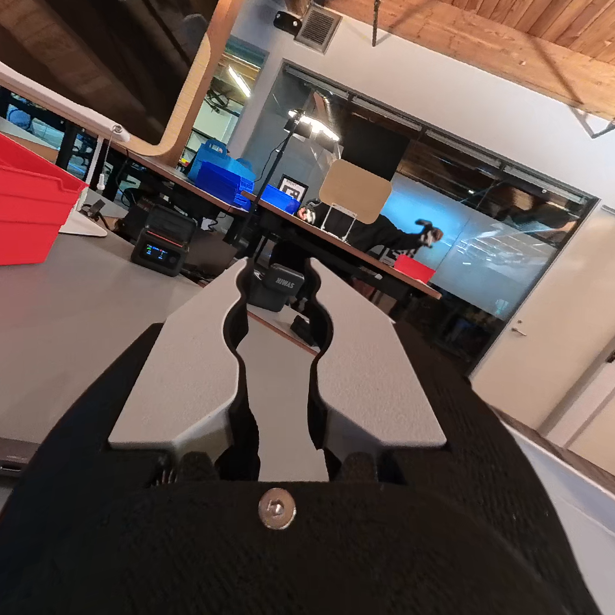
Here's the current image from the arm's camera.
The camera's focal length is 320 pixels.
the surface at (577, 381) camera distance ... 3823 mm.
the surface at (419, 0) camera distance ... 3192 mm.
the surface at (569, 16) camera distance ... 2791 mm.
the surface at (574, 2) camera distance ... 2661 mm.
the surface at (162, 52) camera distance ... 445 mm.
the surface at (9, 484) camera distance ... 148 mm.
